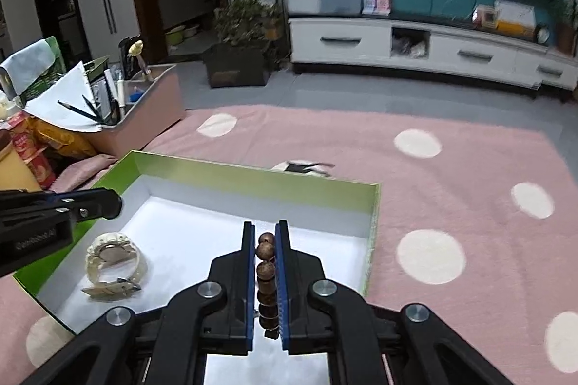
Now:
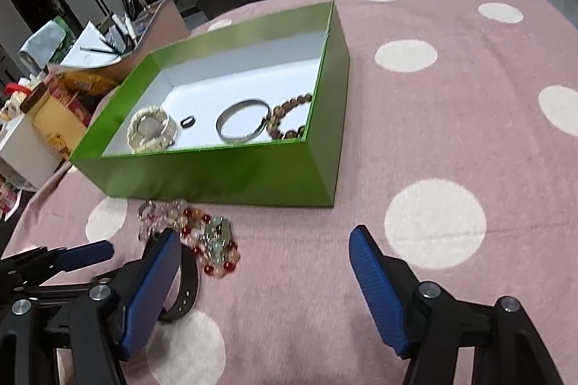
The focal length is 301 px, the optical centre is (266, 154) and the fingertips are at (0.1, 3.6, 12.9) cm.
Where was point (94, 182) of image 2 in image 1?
[39, 302]
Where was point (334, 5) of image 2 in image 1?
[378, 188]
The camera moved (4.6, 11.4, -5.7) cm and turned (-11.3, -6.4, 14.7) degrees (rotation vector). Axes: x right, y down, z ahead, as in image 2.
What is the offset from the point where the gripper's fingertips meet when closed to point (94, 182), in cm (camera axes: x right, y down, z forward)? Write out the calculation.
Match in image 1: (39, 302)
Lens distortion: too large to triangulate
Estimated depth ≈ 30.8 cm
Right of the camera ≈ -20.0 cm
Down from the camera ≈ 3.3 cm
Offset = (right, down, depth) - fingertips = (-20.0, 3.3, 30.8) - (0.1, 3.6, 12.9) = (-20.1, -0.3, 17.9) cm
Between the fingers? no
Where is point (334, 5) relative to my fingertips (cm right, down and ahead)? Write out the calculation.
Match in image 1: (378, 188)
Lens distortion: too large to triangulate
Estimated depth ≈ 27.8 cm
Right of the camera ≈ 7.0 cm
Down from the camera ≈ -15.4 cm
Offset = (right, down, depth) - fingertips = (7.0, -15.4, 27.8) - (0.1, 3.6, 12.9) = (6.9, -19.0, 14.9) cm
Between the fingers? no
